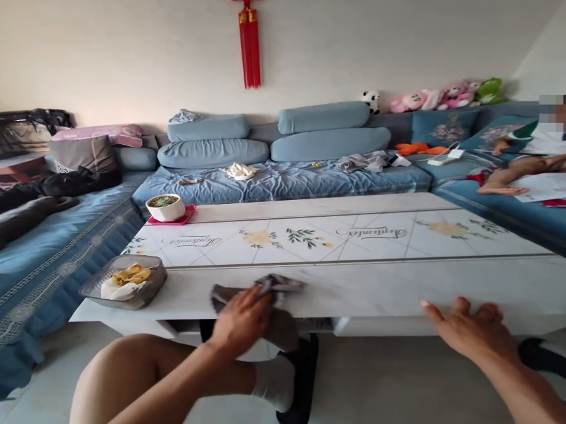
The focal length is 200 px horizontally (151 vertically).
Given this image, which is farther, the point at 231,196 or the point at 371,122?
the point at 371,122

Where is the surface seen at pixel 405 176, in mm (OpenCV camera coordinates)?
(681, -276, 1356)

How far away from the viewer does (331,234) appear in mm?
729

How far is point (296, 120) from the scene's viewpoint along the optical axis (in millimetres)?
1534

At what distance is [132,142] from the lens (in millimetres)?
1336

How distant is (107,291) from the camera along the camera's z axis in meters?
0.433

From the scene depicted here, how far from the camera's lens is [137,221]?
1.125 metres

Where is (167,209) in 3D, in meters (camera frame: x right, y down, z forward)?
(-0.437, -0.013, 0.691)

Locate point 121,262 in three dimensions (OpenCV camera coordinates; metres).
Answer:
(-0.503, 0.211, 0.545)

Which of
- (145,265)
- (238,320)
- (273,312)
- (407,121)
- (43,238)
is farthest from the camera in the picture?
(407,121)

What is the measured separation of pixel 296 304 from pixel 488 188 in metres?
1.197

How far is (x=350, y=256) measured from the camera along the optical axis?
642mm

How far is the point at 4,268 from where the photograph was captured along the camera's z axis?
1.752ft

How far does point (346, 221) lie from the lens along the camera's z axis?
817 mm

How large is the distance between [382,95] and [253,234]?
178.6cm

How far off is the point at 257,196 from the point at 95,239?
0.888 metres

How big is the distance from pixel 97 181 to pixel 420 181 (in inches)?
81.18

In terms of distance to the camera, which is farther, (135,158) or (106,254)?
(135,158)

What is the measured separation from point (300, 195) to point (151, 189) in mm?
935

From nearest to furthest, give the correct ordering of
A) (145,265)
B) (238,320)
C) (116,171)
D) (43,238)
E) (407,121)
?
(238,320)
(145,265)
(43,238)
(116,171)
(407,121)

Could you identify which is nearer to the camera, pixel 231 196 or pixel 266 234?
pixel 266 234

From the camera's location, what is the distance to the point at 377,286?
544 millimetres

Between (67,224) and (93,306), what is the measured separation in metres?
0.746
